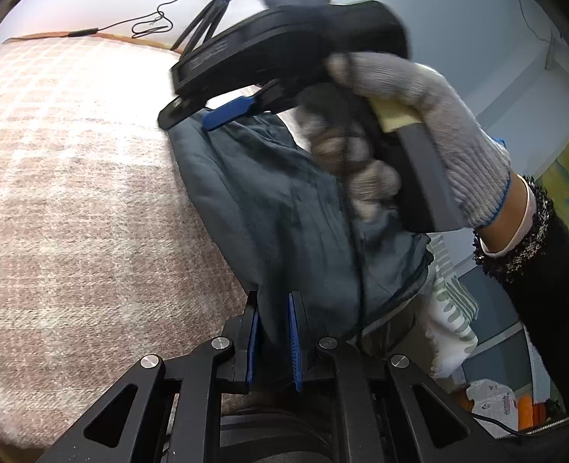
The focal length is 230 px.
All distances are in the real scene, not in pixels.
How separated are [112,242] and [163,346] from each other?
0.07m

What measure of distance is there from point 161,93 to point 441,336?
885mm

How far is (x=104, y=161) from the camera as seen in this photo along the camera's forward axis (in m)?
0.13

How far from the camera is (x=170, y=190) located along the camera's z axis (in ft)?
0.51

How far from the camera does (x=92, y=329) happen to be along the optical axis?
7.6cm

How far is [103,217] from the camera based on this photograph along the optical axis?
11.0 centimetres

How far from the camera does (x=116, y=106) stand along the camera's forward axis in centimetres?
15.9

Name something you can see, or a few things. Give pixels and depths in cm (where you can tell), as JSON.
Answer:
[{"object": "pink plaid bed cover", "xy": [72, 197]}, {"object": "leaf-print pillow", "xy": [451, 308], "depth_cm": 56.9}]

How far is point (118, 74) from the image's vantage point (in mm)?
184

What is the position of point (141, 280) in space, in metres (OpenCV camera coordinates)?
(-0.079, 0.026, 0.109)

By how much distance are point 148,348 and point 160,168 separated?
0.13 metres

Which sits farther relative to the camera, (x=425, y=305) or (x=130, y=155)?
(x=425, y=305)

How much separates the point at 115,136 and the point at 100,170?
4.4 cm

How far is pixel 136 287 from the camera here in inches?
4.12

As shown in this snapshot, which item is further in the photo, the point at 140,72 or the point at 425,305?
the point at 425,305

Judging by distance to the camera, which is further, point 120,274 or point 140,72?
point 140,72

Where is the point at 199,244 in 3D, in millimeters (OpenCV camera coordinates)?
(-57, 9, 150)

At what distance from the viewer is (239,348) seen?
0.244ft
